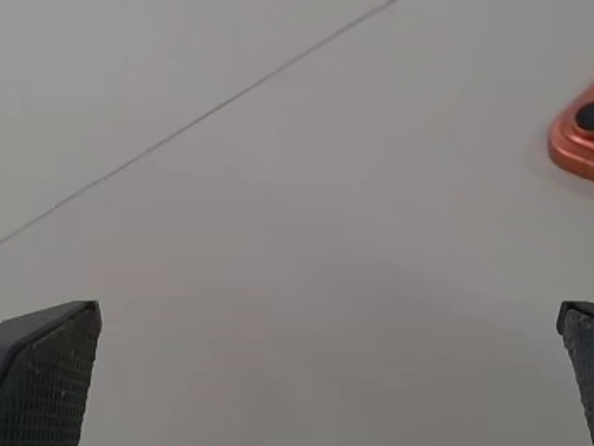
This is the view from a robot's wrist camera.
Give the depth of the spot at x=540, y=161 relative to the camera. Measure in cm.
About 23.0 cm.
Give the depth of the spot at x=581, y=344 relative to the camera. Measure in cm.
About 9.7 cm.
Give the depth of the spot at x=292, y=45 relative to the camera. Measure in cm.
About 31.6 cm.
